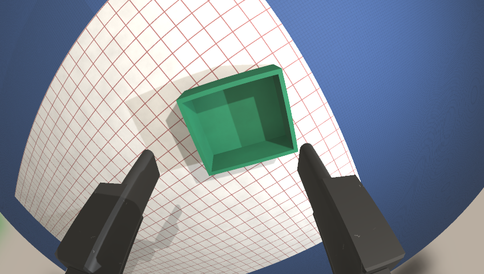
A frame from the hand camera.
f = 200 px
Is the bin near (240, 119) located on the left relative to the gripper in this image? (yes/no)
no
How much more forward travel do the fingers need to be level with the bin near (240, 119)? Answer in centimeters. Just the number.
25.2
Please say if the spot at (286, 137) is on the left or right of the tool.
right
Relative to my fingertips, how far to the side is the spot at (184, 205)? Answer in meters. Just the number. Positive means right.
-0.130
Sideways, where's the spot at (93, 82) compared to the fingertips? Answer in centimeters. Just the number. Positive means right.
-29.0
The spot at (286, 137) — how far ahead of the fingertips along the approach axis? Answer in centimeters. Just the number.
24.1
